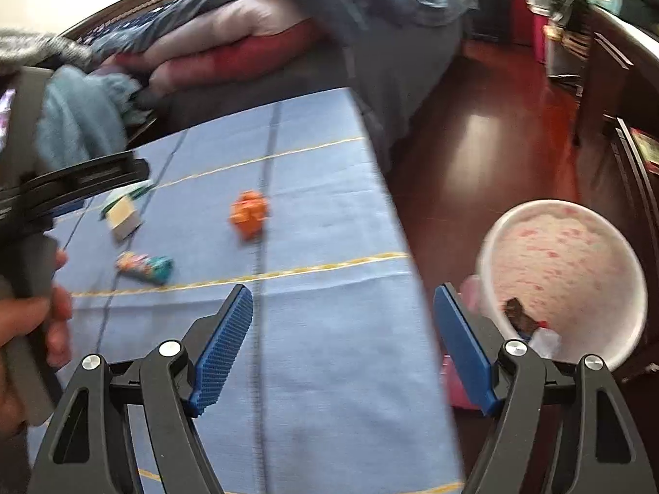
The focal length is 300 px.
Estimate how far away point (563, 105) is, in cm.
123.3
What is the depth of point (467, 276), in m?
0.731
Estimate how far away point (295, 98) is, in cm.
43.3
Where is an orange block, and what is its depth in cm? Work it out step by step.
Location: (250, 210)
Edges: (234, 225), (266, 200)
Size in pixels = √((266 − 234)² + (225 − 200)²) = 41 px
Actual size ≈ 3.4 cm
Depth = focal length × actual size / size in pixels = 300 × 3.4 / 41 = 24.9 cm
